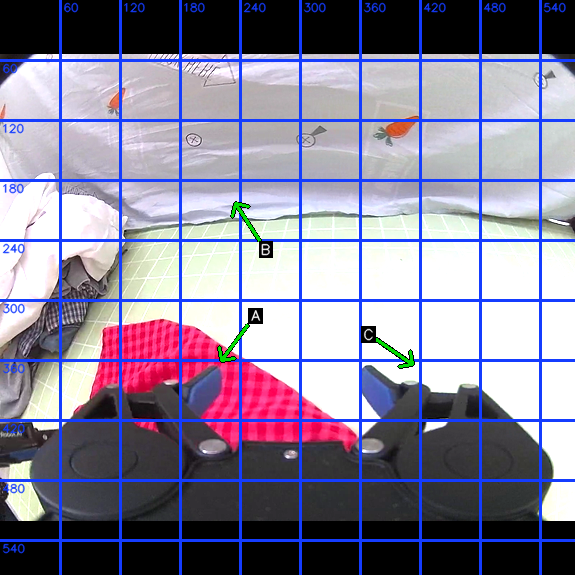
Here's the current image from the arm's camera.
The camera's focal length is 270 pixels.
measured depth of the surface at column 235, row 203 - 47 cm
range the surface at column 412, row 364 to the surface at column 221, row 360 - 20 cm
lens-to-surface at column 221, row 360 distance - 27 cm
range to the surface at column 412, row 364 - 25 cm
